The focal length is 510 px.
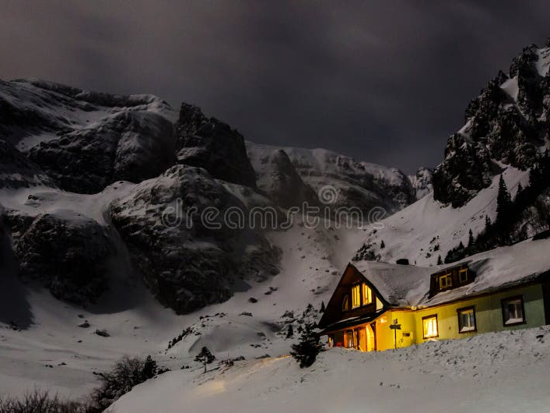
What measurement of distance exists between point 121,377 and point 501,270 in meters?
38.4

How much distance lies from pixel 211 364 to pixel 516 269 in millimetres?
25425

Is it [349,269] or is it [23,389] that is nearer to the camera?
[349,269]

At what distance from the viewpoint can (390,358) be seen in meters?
24.1

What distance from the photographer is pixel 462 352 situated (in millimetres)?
21105

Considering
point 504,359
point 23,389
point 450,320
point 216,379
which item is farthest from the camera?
point 23,389

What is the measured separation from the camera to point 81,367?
71.7 metres

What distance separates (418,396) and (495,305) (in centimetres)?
956

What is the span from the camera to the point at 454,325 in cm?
2896

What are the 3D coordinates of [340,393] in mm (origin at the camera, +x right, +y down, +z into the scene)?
(2960, 8437, 23052)

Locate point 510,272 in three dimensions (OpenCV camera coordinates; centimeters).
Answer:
(1234, 345, 2658)

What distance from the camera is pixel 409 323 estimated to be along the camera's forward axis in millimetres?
32520

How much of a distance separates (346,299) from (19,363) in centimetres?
4910

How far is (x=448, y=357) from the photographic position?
21.3 meters

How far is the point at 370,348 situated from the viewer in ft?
114

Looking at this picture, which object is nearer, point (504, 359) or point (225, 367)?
point (504, 359)

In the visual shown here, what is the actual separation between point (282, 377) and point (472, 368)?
11.9 m

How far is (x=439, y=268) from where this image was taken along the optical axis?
119ft

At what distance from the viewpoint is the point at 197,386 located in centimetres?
3579

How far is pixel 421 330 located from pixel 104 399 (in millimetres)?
30716

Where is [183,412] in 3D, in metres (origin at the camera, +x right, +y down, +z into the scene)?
(-5.44, 12.20, 30.26)

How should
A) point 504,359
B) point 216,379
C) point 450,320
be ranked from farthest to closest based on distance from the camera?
point 216,379 > point 450,320 > point 504,359

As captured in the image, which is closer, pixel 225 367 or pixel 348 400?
pixel 348 400
